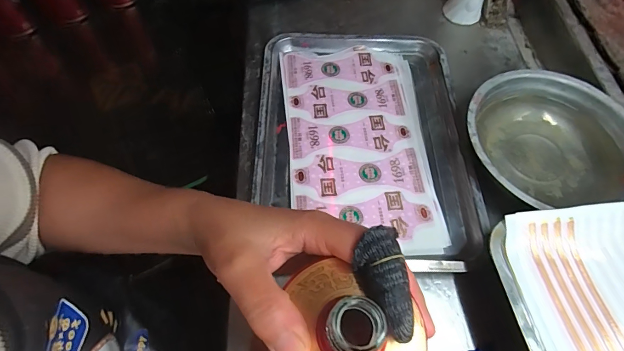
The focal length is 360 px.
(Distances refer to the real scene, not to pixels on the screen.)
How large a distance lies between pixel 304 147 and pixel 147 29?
0.612 meters

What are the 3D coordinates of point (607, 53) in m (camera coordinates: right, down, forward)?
(0.414, -0.171, 0.499)

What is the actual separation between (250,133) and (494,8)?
0.447 meters

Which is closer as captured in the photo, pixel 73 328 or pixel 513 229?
pixel 73 328

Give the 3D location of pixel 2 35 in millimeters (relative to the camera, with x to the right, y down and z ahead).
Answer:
(-667, -301, 766)

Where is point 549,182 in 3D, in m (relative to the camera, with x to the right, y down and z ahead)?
(0.284, 0.008, 0.425)

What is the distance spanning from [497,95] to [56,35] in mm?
907

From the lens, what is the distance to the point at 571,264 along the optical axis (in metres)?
0.332

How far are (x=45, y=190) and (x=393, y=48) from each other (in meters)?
0.456

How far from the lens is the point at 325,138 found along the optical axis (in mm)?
450

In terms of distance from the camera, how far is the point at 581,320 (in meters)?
0.315

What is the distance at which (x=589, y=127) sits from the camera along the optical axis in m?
0.429

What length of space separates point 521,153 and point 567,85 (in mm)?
103

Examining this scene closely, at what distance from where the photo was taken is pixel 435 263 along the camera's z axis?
359 mm

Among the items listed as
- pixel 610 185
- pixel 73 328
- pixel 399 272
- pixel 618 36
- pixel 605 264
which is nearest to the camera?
pixel 399 272

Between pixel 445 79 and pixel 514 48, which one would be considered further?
pixel 514 48

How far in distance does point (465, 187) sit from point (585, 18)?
0.369 metres

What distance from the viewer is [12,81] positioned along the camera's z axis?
82.3cm

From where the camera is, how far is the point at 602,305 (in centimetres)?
32.1

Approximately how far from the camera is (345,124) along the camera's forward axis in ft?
1.514

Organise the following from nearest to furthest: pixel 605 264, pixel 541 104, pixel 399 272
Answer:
1. pixel 399 272
2. pixel 605 264
3. pixel 541 104

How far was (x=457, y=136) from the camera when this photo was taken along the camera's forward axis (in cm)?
44.1

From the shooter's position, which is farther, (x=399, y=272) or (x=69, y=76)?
(x=69, y=76)
